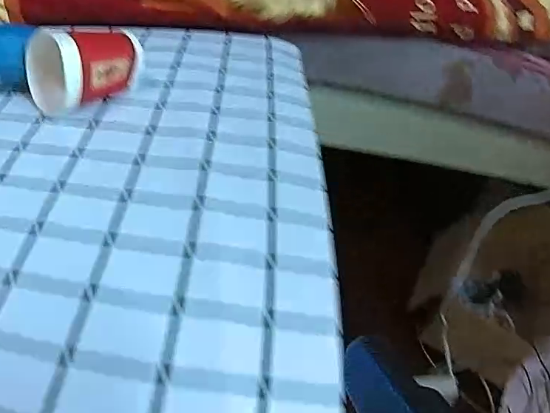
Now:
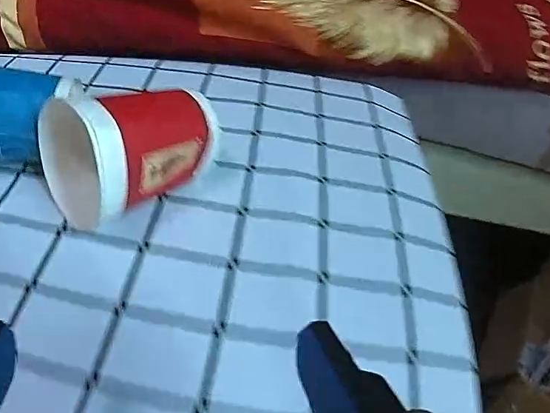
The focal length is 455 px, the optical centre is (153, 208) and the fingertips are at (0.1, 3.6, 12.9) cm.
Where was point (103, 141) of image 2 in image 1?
[68, 54]
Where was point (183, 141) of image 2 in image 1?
[120, 57]
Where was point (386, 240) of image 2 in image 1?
[260, 149]
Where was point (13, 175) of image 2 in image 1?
[7, 96]
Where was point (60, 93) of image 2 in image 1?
[39, 36]
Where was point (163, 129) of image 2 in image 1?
[106, 46]
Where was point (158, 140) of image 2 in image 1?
[103, 53]
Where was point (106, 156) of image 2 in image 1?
[70, 64]
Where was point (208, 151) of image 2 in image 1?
[135, 68]
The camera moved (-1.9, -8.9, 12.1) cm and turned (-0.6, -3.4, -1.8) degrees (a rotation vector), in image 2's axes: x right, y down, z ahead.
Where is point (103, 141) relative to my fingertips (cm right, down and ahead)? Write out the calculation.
Same point in image 1: (68, 54)
Lens distortion: too large to triangulate
Depth ≈ 20.1 cm
Right of the camera = (x - centre x) × depth / focal length = (103 - 153) × 20.1 / 455 = -2.2 cm
Down from the camera = (y - centre y) × depth / focal length = (141 - 208) × 20.1 / 455 = -3.0 cm
From the fingertips = (right, down, depth) - fingertips = (-2.2, -3.0, 20.1) - (0.1, 3.6, 12.9) = (-2.3, -6.6, 7.2) cm
Between the fingers? no
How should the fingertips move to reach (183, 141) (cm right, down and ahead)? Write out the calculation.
Same point in image 1: (120, 57)
Lens distortion: small
Corrected for the turn = (120, 57) rotated by (0.6, 3.4, 1.8) degrees = (152, 51)
Disparity in y = 51 - 141 = -90 px
Pixels from centre = 51 - 208 = -157 px
Depth = (focal length × move down - pixels from centre × move ahead) / disparity = (455 × (-8.9) - (-157) × 12.1) / (-90) = (-4049.5 - (-1899.7)) / (-90) = -2149.8 / (-90) = 23.9 cm
Right of the camera = (x - centre x) × depth / focal length = (183 - 153) × 23.9 / 455 = 1.6 cm
Down from the camera = (y - centre y) × depth / focal length = (141 - 208) × 23.9 / 455 = -3.5 cm
From the fingertips = (right, down, depth) - fingertips = (1.6, -3.5, 23.9) - (0.1, 3.6, 12.9) = (1.5, -7.1, 11.0) cm
Between the fingers? no
